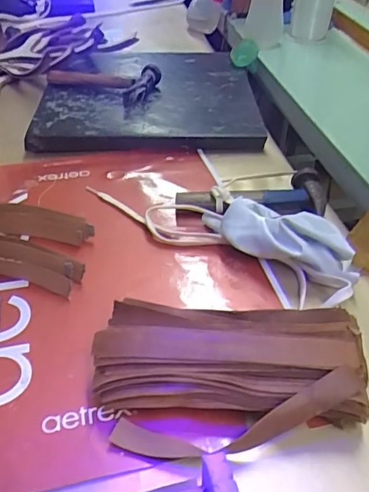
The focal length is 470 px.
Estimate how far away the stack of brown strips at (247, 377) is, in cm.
33.4
